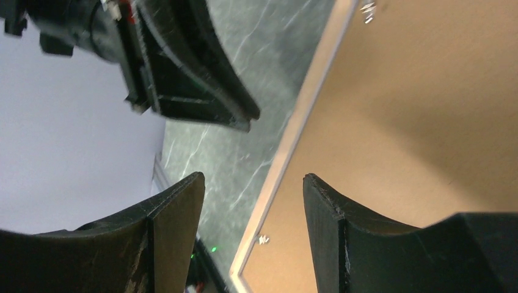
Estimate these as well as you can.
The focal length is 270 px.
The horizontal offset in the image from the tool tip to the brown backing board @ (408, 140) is 10.0 cm to the right.
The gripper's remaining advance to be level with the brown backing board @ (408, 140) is 3.2 cm.
